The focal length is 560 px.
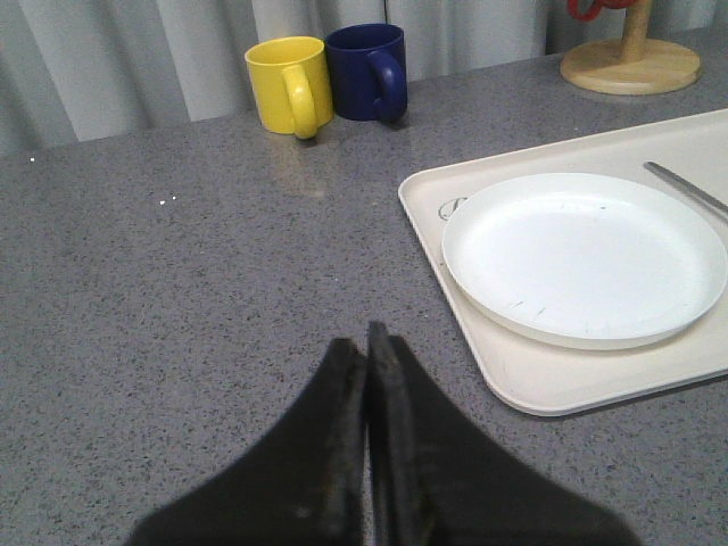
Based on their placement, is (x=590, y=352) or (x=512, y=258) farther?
(x=512, y=258)

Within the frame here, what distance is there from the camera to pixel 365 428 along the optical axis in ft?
0.35

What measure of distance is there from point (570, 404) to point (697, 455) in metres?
0.06

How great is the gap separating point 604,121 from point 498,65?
0.20 metres

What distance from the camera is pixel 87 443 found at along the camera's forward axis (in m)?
0.33

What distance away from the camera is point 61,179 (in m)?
0.60

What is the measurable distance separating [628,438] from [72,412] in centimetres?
32.6

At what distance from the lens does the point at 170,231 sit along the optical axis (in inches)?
19.68

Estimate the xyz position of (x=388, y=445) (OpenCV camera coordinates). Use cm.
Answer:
(0.4, 3.2, 9.0)

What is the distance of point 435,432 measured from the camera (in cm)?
8.1

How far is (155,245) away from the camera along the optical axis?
1.595ft

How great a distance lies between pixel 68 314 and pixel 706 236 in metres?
0.47

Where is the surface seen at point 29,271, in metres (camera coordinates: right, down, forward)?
(-0.284, 0.020, 0.475)

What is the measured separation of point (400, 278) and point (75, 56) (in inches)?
18.46

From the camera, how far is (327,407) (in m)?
0.09

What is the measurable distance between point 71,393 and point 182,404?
7.9 centimetres

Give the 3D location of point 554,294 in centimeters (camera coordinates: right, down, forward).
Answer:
(12.9, 3.2, 38.2)

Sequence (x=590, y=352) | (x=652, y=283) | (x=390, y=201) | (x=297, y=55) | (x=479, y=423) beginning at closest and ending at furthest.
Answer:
1. (x=479, y=423)
2. (x=590, y=352)
3. (x=652, y=283)
4. (x=390, y=201)
5. (x=297, y=55)

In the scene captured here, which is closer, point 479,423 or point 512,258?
point 479,423

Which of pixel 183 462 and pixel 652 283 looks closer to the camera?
pixel 183 462

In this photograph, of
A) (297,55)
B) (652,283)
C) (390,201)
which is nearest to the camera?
(652,283)

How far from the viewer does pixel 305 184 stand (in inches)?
21.21

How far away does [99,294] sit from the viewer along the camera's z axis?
1.446 feet
